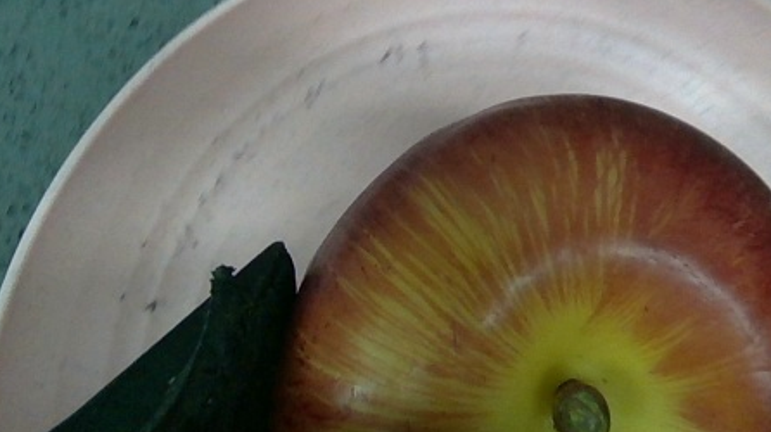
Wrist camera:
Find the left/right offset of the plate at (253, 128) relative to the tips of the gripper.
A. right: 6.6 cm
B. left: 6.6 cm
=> B
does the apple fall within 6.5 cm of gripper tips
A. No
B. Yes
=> B
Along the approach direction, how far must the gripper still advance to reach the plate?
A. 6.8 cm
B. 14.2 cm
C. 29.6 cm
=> A
